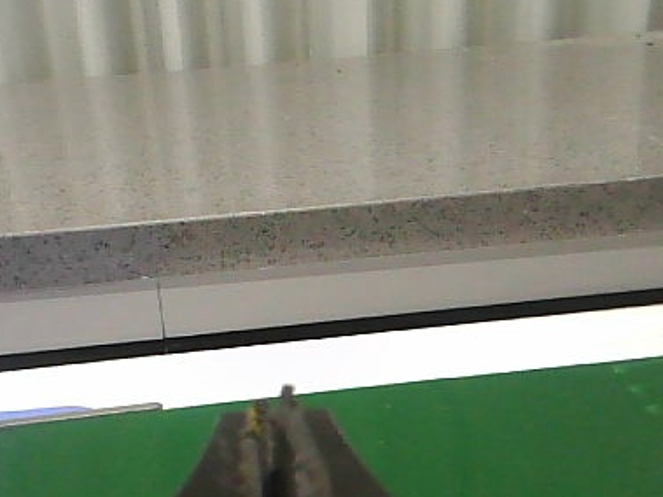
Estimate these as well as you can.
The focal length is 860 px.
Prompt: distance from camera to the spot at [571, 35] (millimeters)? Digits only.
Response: 1130

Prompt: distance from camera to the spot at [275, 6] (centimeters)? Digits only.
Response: 104.9

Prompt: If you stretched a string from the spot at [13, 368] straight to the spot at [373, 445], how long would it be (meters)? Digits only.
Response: 0.321

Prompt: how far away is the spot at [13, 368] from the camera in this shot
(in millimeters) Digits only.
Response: 571

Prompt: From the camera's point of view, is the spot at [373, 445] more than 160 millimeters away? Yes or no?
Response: Yes.

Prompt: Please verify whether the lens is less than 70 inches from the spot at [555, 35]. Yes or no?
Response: Yes.

